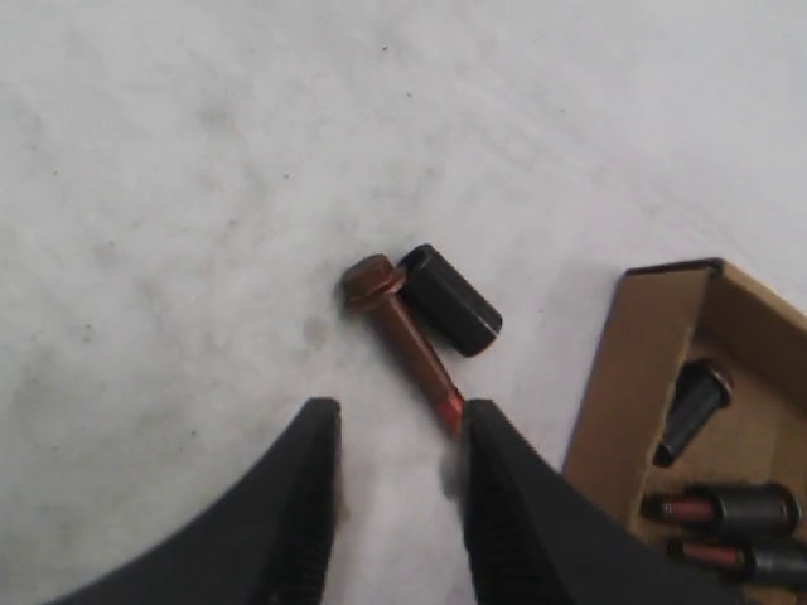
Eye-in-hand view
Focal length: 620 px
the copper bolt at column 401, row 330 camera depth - 17.8 centimeters
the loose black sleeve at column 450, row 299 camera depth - 18.2 centimeters
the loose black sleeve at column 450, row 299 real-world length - 3.7 centimeters
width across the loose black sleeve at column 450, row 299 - 1.7 centimeters
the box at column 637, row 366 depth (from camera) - 20.5 centimeters
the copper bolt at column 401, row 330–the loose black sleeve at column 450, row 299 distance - 1.7 centimeters
